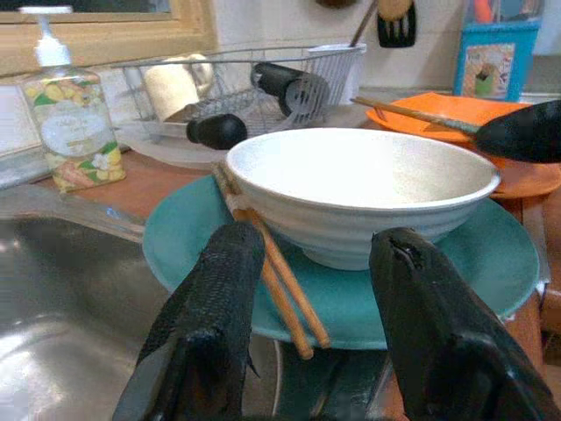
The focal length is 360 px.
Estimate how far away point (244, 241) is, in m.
0.087
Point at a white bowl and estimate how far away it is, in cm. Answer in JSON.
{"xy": [328, 188], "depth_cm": 28.4}
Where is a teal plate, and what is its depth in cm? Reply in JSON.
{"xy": [492, 250], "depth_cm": 20.8}
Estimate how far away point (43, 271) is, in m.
0.362
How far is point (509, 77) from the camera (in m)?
0.542
